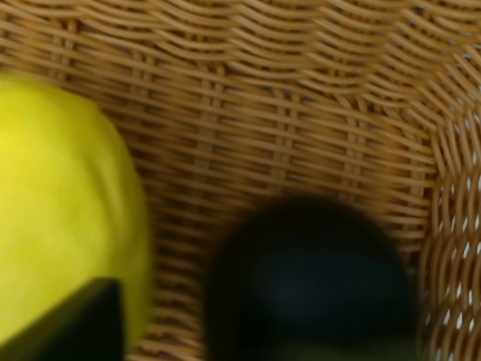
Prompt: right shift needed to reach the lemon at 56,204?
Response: no

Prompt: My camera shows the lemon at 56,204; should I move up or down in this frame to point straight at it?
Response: up

